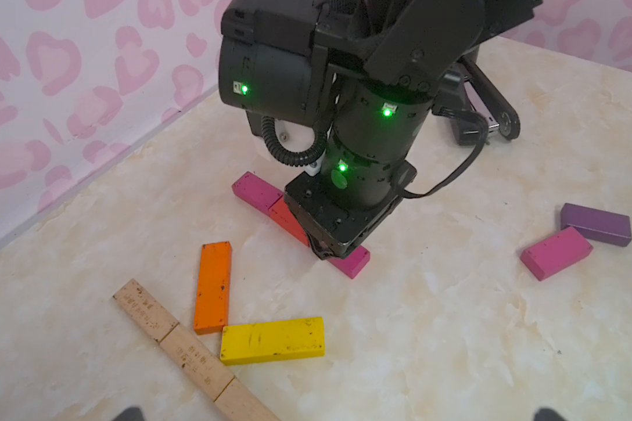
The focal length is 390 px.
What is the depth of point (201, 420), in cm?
32.2
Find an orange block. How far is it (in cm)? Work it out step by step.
Position in the image: (211, 306)
Endpoints: (209, 332), (217, 243)
Size in pixels = √((217 - 209)² + (332 - 243)²) = 89 px
Physical size ≈ 8.7 cm
Depth = focal length × physical size / size in pixels = 390 × 8.7 / 89 = 38.1 cm
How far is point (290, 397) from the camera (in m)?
0.328
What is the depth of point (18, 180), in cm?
46.9
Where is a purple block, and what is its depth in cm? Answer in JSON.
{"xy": [602, 226], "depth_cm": 38.6}
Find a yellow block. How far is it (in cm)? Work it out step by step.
Position in the image: (285, 340)
Endpoints: (221, 346), (324, 336)
Size in pixels = √((324 - 221)² + (346 - 336)²) = 103 px
Physical size ≈ 9.1 cm
Depth = focal length × physical size / size in pixels = 390 × 9.1 / 103 = 34.5 cm
